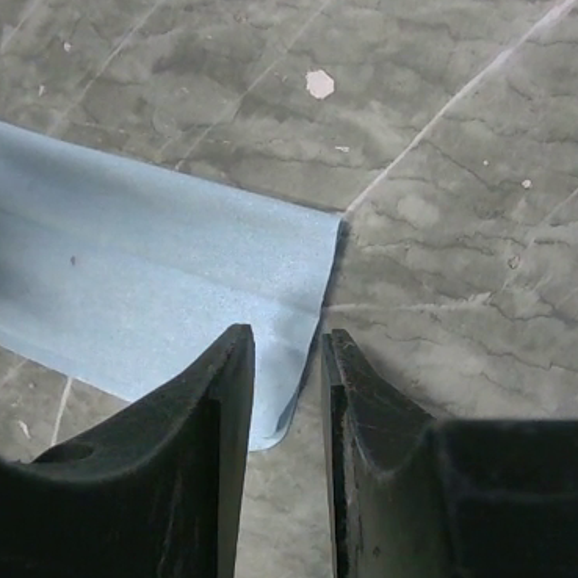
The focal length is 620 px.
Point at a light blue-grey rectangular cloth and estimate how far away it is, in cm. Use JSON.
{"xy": [99, 263], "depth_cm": 17.8}
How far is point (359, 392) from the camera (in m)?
0.107
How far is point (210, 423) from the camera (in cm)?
9.2
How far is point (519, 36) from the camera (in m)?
0.138
